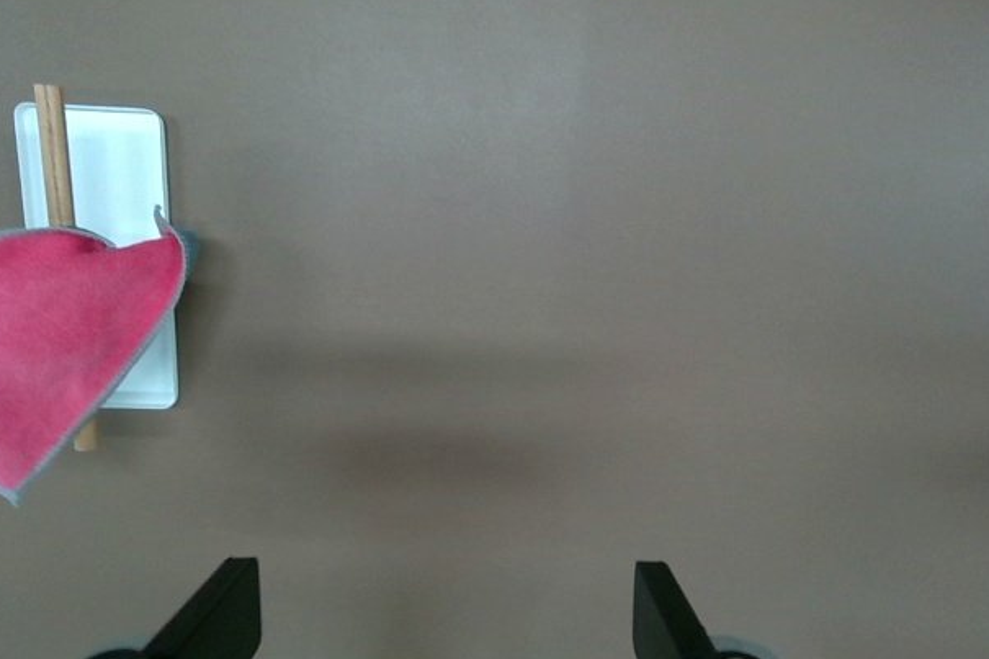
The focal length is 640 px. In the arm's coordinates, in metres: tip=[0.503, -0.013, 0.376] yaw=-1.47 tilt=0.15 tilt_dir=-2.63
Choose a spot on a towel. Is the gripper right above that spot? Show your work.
Towel: pixel (53, 355)
Spot straight below the gripper: (450, 303)
Gap right in the picture: about -0.262 m
Gap up in the picture: about -0.007 m
Picture right, in the arm's axes = (cos(yaw), sin(yaw)) = (cos(-1.47), sin(-1.47)) = (0.101, -0.995)
Picture up, in the arm's axes = (-sin(yaw), cos(yaw)) = (0.995, 0.101)
Move = gap right * picture right + gap up * picture up = -0.262 * (0.101, -0.995) + (-0.007) * (0.995, 0.101) = (-0.033, 0.260) m
New position = tip + move = (0.503, -0.013) + (-0.033, 0.260) = (0.470, 0.247) m
Length of the move = sqrt((-0.033)^2 + 0.260^2) = 0.262 m
Lined up (within 0.02 m)? 0.262 >= 0.02, so no
